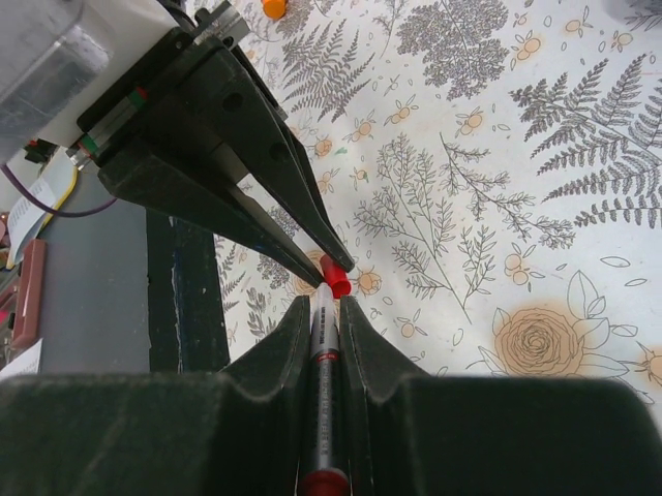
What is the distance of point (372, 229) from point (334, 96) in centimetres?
14.9

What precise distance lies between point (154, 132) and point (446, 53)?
0.820 ft

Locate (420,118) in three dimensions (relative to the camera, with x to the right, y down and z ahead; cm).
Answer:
(6.8, -10.2, 30.7)

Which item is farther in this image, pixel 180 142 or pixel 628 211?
pixel 628 211

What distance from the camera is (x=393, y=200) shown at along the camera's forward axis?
0.301 m

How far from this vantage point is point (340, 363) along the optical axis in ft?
0.339

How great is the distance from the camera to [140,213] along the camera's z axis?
55.5 centimetres

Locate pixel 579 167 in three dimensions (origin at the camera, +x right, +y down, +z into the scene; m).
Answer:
(0.141, -0.048, 0.228)

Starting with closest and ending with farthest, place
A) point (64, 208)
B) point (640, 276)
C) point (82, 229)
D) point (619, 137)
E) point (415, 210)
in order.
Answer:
point (640, 276)
point (619, 137)
point (415, 210)
point (82, 229)
point (64, 208)

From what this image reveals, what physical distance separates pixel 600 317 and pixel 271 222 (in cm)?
17.2

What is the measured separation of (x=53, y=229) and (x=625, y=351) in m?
0.898

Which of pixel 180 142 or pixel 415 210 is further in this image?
pixel 415 210

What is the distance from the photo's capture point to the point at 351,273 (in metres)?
0.305

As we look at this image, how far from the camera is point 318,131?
0.376 metres

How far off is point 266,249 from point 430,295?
120mm

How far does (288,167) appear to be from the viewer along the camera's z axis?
0.174 metres

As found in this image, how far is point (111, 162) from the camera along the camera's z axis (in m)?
0.138

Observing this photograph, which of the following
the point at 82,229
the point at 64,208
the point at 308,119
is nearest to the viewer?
the point at 308,119

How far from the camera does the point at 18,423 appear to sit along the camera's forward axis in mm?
34

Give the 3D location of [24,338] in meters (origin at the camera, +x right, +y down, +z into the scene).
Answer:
(-0.503, 0.141, 0.658)

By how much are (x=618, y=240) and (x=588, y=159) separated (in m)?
0.050

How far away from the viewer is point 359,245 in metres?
0.308

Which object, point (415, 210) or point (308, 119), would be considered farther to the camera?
point (308, 119)
